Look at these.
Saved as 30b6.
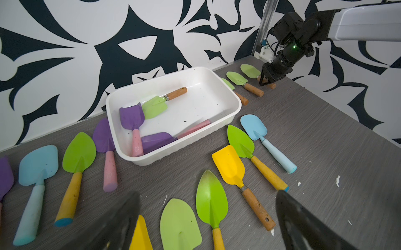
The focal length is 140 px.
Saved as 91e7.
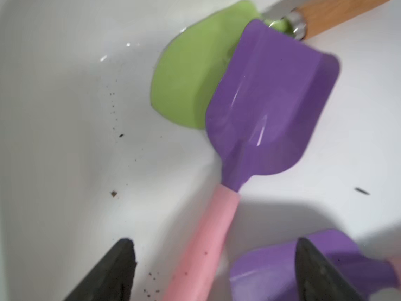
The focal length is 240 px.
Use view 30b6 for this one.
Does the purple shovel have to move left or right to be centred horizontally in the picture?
right
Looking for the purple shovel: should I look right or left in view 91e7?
right
